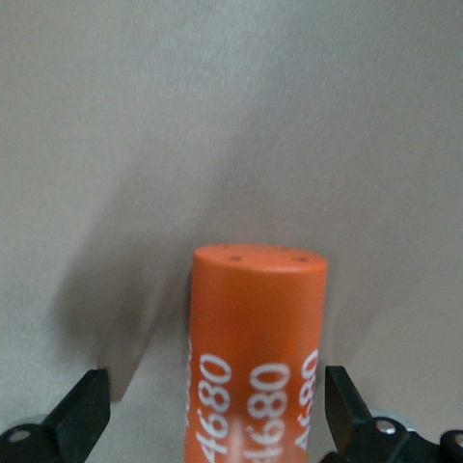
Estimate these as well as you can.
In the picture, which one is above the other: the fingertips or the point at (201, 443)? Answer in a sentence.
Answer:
The fingertips appear above the point at (201, 443) in the picture.
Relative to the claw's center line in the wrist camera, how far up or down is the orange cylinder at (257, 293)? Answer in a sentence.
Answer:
Shift 5.0 cm up to line up.
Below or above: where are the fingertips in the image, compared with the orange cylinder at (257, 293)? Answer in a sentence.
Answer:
In the image, the fingertips are below the orange cylinder at (257, 293).
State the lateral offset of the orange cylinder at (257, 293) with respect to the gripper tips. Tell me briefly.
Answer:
Should be 1.5 cm right.
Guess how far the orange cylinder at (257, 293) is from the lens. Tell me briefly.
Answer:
Depth: 10.9 cm.
